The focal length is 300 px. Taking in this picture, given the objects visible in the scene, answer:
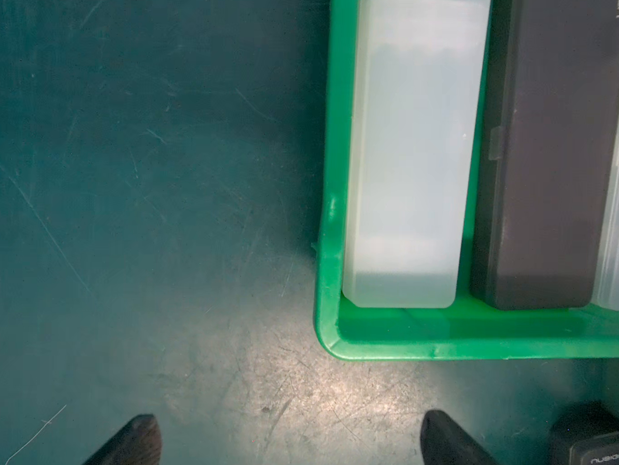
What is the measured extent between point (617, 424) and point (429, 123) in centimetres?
27.7

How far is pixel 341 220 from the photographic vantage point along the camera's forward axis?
147 mm

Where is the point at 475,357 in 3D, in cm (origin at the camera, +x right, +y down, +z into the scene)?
(8.6, 6.1, 16.4)

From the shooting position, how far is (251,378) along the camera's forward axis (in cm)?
21.8

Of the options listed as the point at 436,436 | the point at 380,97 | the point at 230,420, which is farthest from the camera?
the point at 230,420

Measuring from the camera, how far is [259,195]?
19.8 cm

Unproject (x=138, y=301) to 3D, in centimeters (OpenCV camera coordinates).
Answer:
(-11.6, 4.3, 19.9)

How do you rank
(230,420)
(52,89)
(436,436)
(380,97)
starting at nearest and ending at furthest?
(436,436) → (380,97) → (52,89) → (230,420)

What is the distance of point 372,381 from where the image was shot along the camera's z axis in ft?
0.757

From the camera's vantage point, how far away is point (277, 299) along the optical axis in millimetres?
211

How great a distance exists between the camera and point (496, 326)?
176mm

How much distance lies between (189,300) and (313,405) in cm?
11.7

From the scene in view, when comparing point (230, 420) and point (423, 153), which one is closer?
point (423, 153)

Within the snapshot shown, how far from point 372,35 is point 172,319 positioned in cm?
19.9

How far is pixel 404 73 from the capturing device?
0.496 feet

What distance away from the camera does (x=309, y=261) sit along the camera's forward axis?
210 millimetres

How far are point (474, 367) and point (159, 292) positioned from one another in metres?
0.238

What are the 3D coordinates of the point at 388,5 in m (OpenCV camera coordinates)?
(0.037, -0.101, 0.146)

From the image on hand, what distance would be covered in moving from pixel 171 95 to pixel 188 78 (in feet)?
0.048

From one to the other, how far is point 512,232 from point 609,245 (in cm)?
7.0

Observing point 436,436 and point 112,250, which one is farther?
point 112,250

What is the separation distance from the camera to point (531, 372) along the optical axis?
24.8 centimetres
